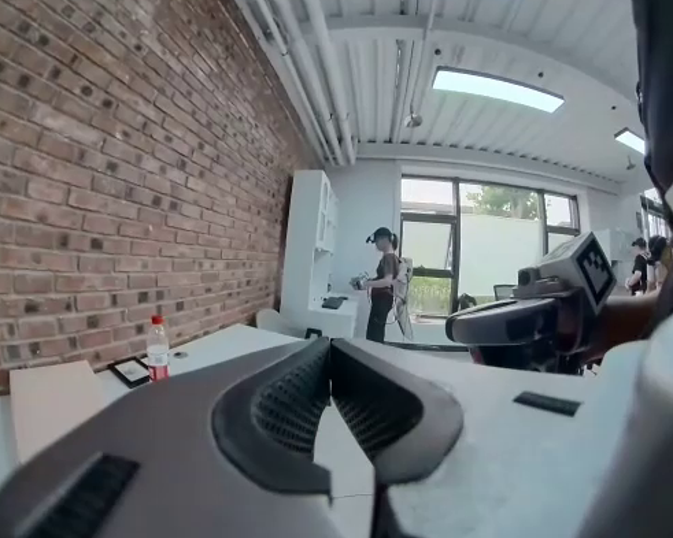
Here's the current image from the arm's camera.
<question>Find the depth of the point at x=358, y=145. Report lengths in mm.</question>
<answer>2695 mm</answer>
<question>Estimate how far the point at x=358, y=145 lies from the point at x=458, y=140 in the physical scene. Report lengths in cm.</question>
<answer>144.6 cm</answer>
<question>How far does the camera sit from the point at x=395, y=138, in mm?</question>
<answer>2501 mm</answer>
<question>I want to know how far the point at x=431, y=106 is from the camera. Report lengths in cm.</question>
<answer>176.4 cm</answer>
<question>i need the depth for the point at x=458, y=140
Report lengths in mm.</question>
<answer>2305 mm</answer>
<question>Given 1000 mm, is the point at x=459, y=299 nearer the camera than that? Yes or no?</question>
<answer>no</answer>
